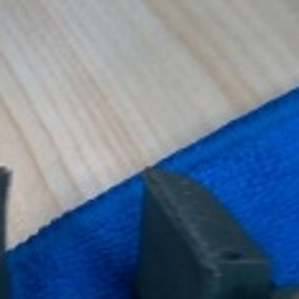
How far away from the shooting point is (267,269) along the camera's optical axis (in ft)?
0.244

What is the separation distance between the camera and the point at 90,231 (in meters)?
0.120

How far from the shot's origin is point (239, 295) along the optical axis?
0.241ft

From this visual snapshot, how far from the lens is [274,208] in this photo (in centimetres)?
12.7

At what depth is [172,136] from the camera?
0.135 m

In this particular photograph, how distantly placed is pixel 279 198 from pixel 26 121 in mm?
60

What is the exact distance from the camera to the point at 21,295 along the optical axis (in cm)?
10.2

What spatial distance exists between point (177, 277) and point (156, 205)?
0.043 ft

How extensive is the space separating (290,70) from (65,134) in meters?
0.058

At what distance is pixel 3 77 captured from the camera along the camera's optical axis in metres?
0.140

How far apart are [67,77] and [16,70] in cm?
1.4

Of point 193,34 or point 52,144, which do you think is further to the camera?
point 193,34

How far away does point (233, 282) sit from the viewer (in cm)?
7.3

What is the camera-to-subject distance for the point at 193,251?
3.02 inches

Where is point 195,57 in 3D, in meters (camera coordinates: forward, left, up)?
(0.148, -0.011, 0.023)

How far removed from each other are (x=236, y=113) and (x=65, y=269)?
6.0cm

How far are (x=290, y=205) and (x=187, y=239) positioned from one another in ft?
0.177

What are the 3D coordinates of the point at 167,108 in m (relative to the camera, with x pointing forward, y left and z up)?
(0.139, -0.004, 0.010)

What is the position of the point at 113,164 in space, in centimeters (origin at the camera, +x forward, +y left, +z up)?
(13.0, 0.9, -0.4)
